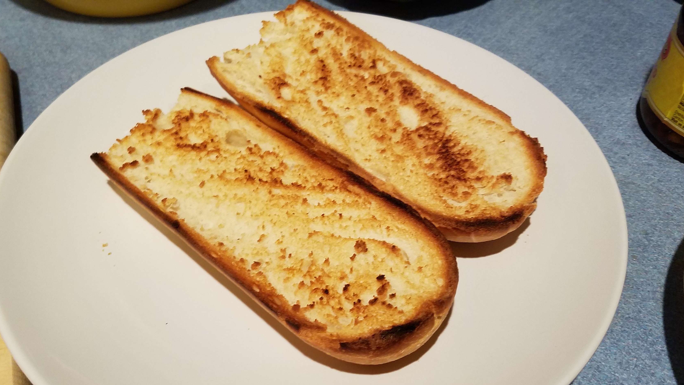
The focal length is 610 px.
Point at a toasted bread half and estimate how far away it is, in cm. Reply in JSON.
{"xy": [289, 229], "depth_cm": 24.4}
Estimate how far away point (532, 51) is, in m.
0.337
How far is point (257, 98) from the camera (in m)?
0.276
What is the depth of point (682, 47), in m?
0.245
